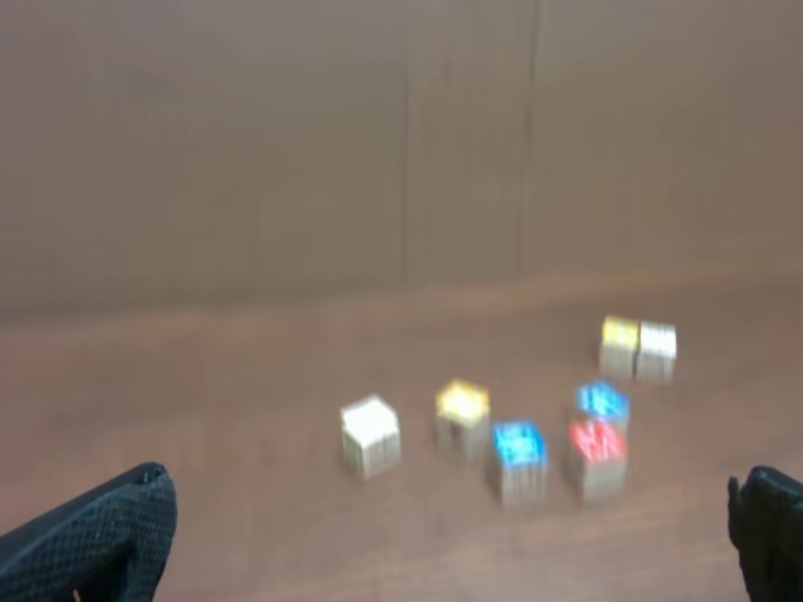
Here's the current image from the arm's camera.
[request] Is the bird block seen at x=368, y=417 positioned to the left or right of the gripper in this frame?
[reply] Left!
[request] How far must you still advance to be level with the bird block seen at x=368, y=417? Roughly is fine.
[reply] Roughly 0.23m ahead of the tips.
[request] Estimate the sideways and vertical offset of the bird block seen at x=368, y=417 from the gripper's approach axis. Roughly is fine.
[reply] Go 0.06m left and 0.16m down.
